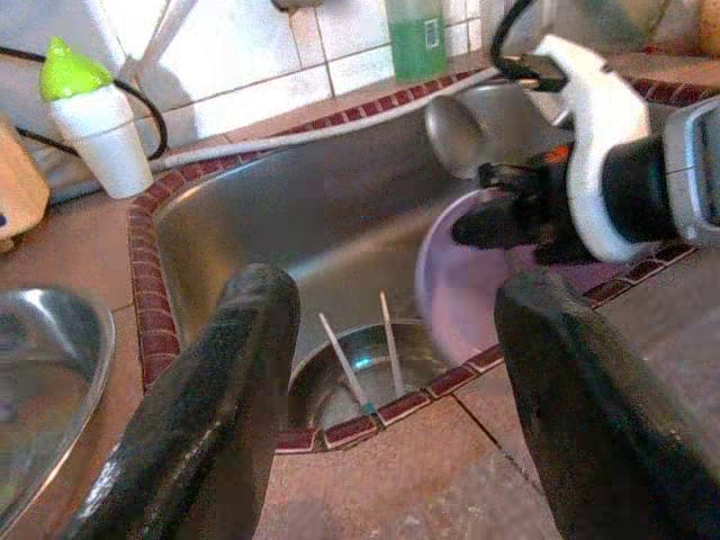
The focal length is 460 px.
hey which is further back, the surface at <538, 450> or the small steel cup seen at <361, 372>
That would be the small steel cup seen at <361, 372>.
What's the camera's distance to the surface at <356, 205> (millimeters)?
The surface at <356, 205> sits about 464 millimeters away.
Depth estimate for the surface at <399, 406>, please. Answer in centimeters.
I'd estimate 16.1 centimeters.
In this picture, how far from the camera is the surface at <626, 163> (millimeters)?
186 millimeters.
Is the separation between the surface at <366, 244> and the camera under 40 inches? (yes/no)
Yes.
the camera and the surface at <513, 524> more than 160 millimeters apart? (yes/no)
No.
